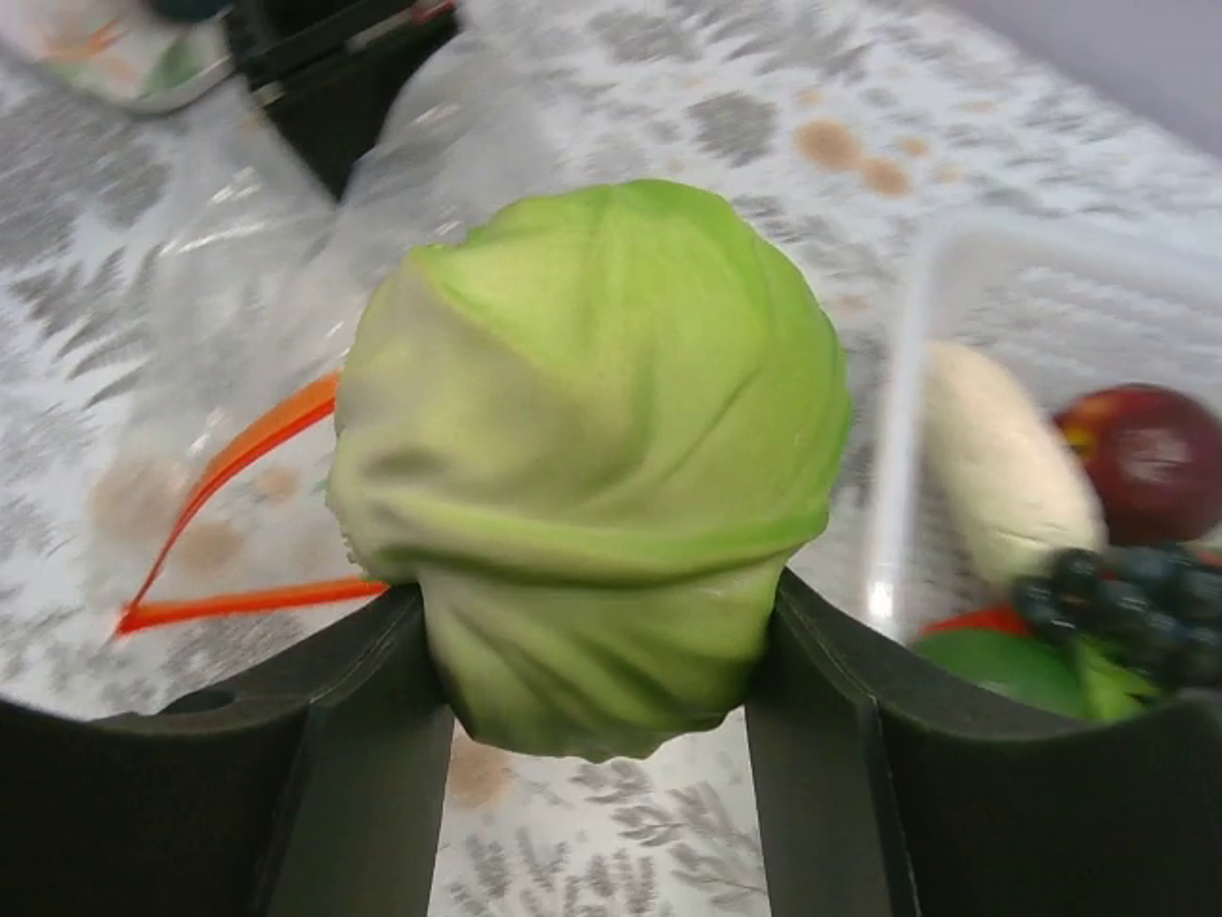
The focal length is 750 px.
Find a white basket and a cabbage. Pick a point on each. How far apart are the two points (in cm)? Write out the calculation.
White basket: at (1083, 306), depth ≈ 33.2 cm
Cabbage: at (596, 409), depth ≈ 9.9 cm
Gap in the image plane ≈ 22.2 cm
Depth gap = 33.2 − 9.9 = 23.3 cm
Straight-line distance = √(gap in the image plane² + depth gap²) = √(22.2² + 23.3²) = 32.2 cm
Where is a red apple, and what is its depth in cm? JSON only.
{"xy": [1148, 440], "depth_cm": 31.3}
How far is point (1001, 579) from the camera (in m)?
0.304
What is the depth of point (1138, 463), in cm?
31.2
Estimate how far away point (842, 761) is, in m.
0.078
